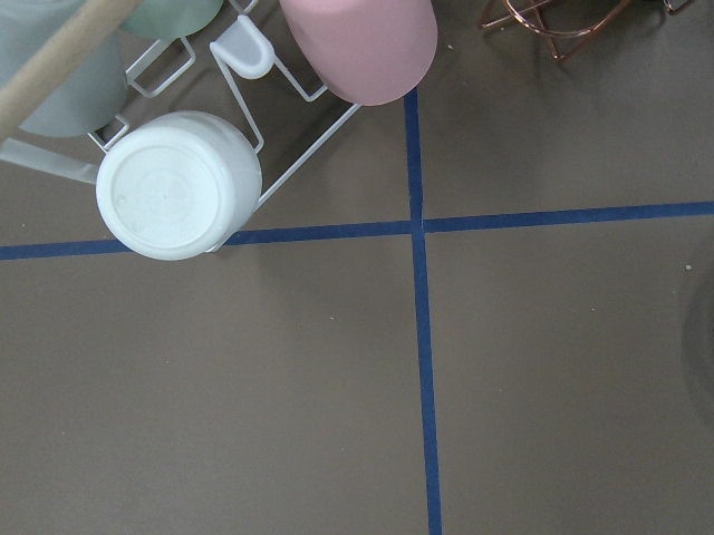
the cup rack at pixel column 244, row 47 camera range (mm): 216
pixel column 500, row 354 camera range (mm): 382
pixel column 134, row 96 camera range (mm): 365
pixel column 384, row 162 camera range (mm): 372
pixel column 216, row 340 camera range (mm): 380
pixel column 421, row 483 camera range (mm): 389
